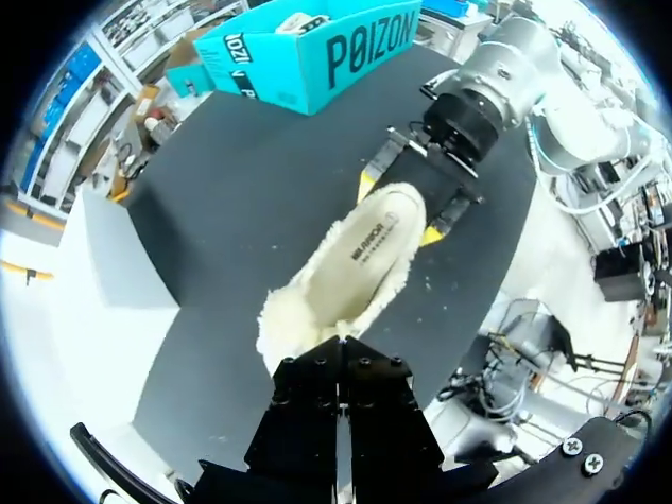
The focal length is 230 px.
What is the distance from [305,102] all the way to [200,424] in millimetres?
545

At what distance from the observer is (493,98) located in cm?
14.1

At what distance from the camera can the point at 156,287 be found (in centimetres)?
25.6

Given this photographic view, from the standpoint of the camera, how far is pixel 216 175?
31.0 cm

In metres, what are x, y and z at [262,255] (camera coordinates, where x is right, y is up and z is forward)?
(-0.095, -0.004, 0.282)

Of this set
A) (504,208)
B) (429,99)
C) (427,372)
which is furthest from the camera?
(429,99)

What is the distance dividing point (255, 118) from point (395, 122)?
0.793 feet

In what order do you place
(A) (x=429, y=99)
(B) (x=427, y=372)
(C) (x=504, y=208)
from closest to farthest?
(B) (x=427, y=372), (C) (x=504, y=208), (A) (x=429, y=99)

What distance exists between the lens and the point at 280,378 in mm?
75

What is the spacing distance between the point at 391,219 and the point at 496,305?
3.225 ft

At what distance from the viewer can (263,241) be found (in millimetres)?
285

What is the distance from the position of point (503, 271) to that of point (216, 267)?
0.415 m

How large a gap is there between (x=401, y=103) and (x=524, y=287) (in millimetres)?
1260

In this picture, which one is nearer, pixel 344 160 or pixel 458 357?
pixel 458 357

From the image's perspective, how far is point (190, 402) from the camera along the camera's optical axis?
9.47 inches

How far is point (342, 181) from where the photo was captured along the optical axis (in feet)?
0.971

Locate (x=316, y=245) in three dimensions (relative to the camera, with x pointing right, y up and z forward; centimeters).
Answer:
(-2.4, 0.8, 28.1)

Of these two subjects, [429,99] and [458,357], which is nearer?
[458,357]

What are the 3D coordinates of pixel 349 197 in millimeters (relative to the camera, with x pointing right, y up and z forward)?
(18, 72, 291)

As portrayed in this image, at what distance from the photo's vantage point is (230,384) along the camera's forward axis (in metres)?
0.248

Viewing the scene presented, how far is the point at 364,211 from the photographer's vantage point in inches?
9.97

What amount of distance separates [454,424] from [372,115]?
3.477 feet
